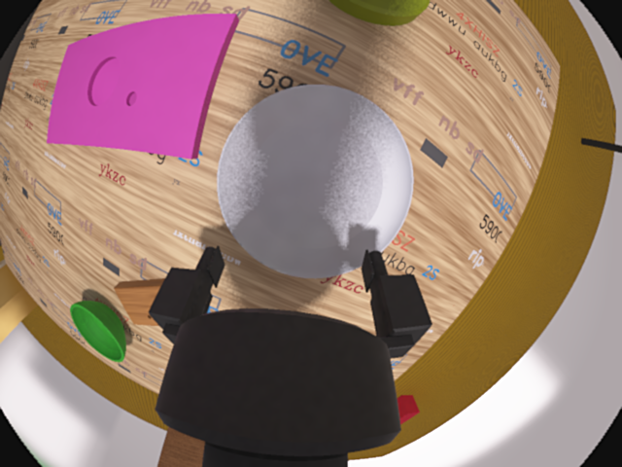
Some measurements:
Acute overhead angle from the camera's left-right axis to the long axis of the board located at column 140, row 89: 15°
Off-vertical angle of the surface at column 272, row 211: 90°
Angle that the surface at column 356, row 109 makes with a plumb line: 69°
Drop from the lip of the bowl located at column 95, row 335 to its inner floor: 2.6 centimetres
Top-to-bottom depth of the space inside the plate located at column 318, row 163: 0.9 centimetres
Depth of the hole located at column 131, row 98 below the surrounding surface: 0.4 centimetres
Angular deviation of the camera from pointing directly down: 21°
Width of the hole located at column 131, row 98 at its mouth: 1.2 centimetres
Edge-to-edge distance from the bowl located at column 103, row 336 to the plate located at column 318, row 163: 19.5 centimetres
